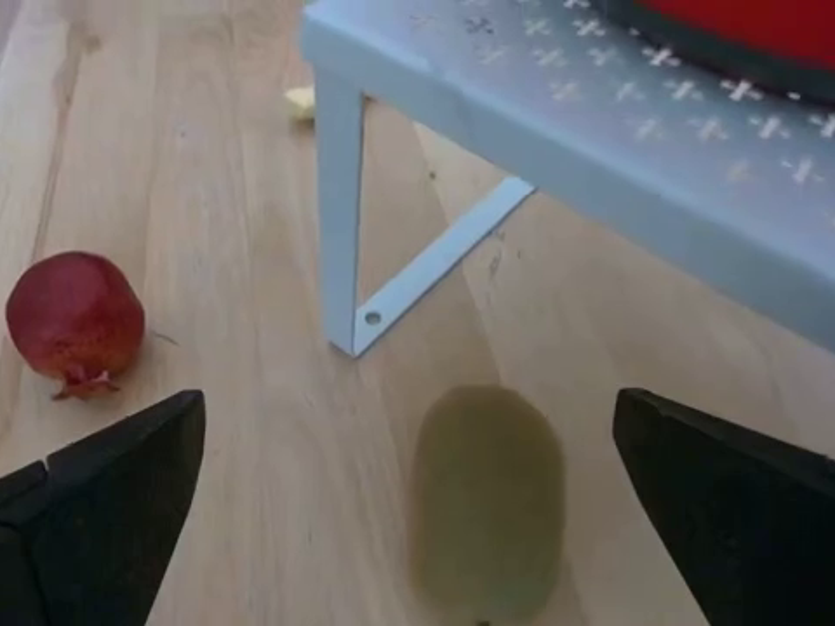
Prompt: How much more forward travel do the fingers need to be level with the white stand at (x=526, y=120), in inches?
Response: 0.3

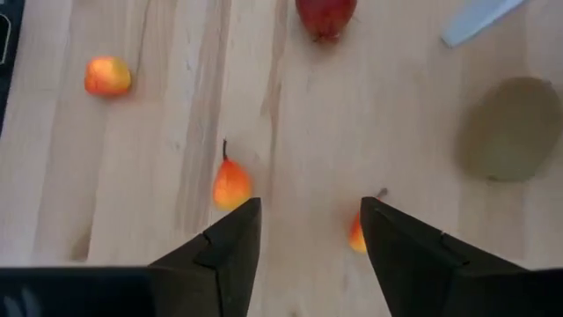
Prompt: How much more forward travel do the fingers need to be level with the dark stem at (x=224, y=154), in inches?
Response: 4.4

